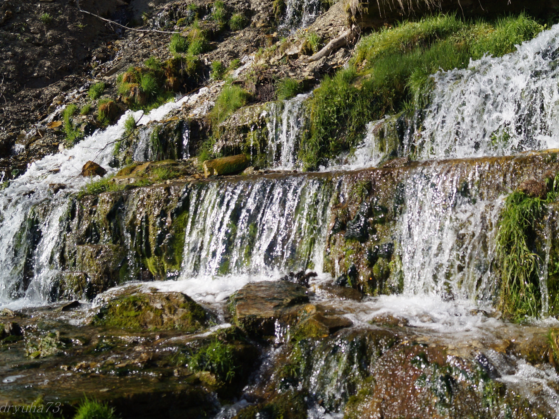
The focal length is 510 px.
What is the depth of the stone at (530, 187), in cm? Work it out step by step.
Edges: (518, 186), (547, 192)
Real size ≈ 26.9 cm
Size in the image = √((547 - 518)² + (192 - 186)²) = 30 px
Distance from the camera = focal length × real size / size in the image = 510 × 26.9 / 30 = 457.3 cm
